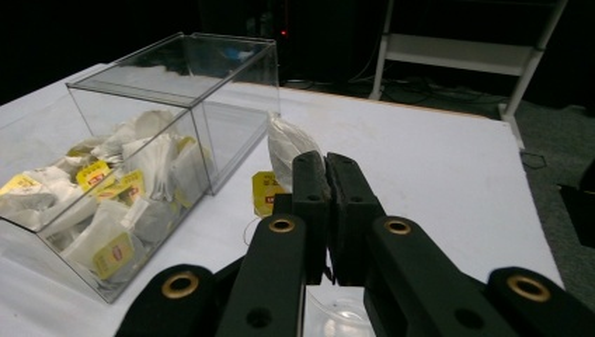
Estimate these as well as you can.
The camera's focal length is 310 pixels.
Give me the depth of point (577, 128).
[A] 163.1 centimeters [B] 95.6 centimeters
A
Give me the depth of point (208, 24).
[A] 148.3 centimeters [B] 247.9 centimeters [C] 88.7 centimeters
A
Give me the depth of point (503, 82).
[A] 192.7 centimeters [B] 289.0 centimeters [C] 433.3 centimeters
A
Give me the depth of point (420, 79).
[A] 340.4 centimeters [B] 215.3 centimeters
B
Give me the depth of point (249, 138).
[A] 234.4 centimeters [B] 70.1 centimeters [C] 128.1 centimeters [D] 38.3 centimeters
D
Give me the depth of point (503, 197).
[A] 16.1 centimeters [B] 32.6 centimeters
B
